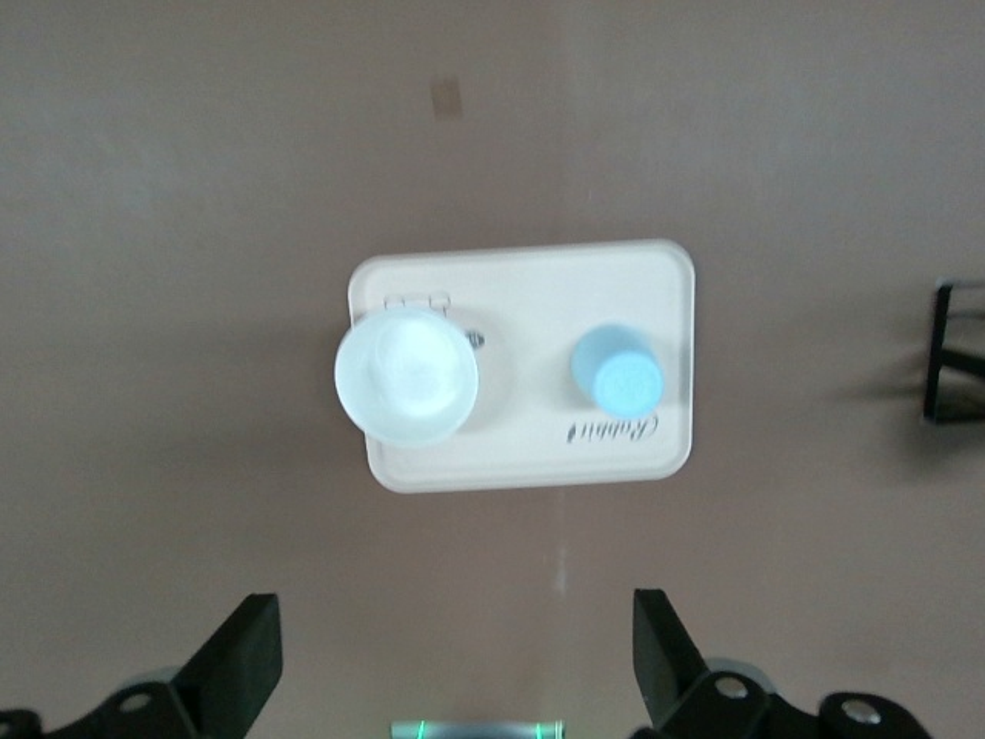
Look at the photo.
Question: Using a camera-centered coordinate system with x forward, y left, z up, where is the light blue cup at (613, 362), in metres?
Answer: (0.446, -0.087, 0.010)

